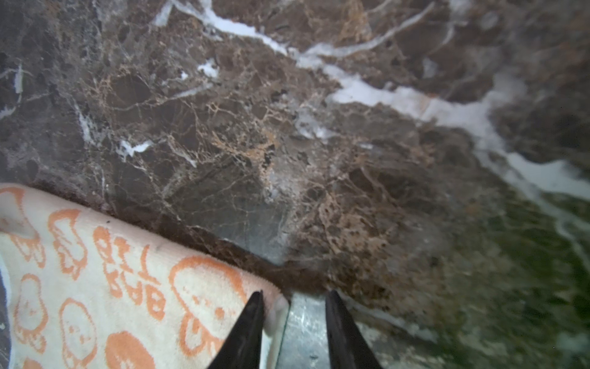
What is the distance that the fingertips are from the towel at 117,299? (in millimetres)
118 mm
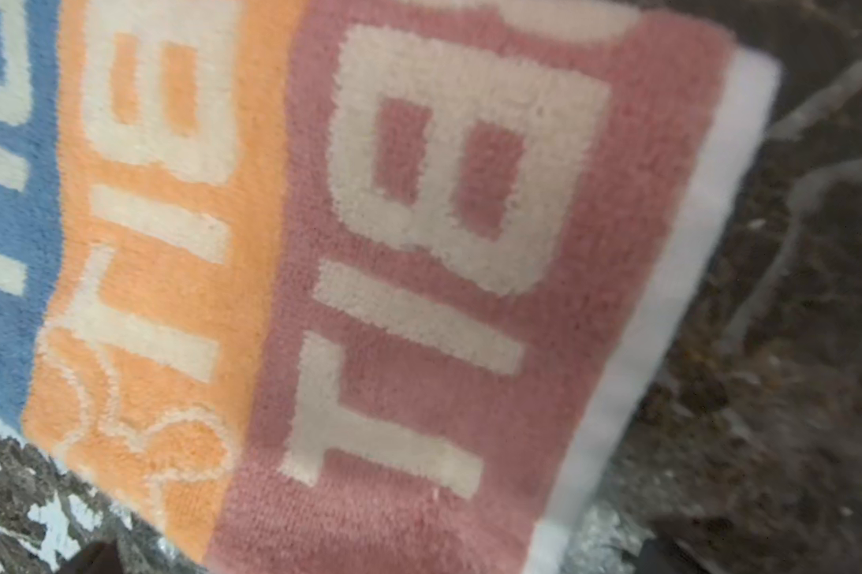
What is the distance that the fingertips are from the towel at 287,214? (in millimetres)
63 mm
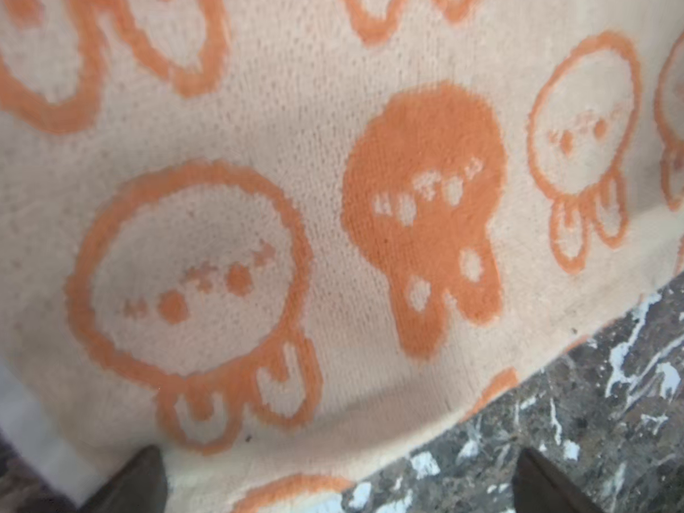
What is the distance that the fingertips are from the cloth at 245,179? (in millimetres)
69 mm
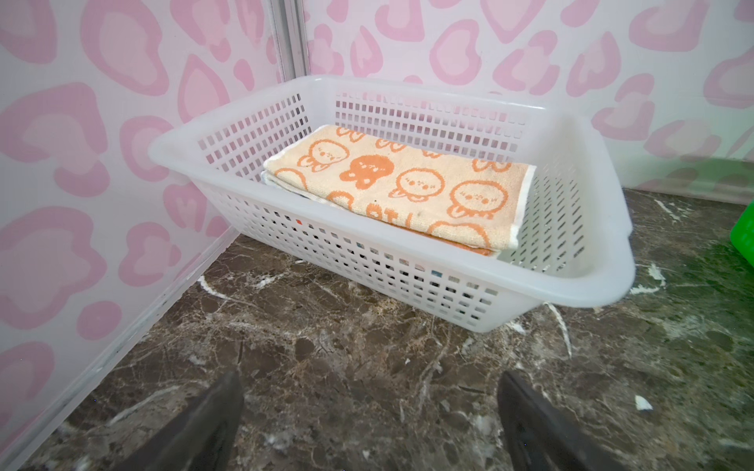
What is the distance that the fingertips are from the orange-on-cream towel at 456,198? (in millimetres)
201 mm
